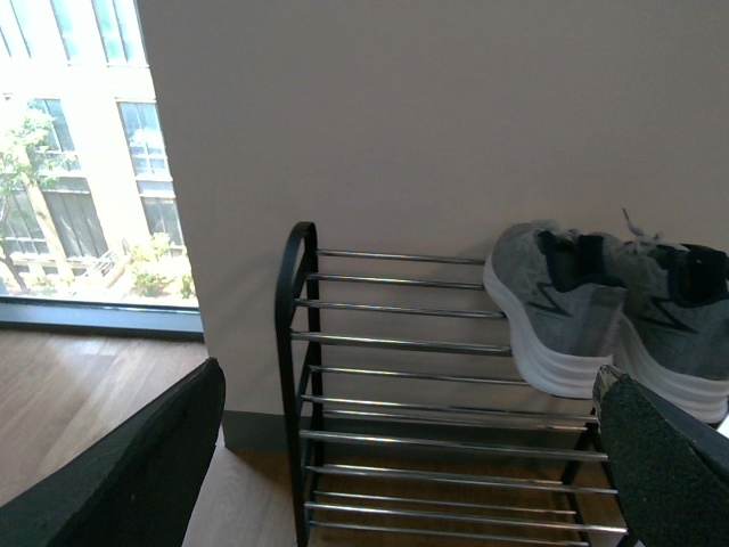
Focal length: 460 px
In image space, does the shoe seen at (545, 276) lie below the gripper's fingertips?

no

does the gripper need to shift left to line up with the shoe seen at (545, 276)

no

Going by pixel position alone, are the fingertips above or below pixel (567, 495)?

above

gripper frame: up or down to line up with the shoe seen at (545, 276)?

down

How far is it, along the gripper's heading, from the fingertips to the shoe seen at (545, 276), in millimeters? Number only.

244

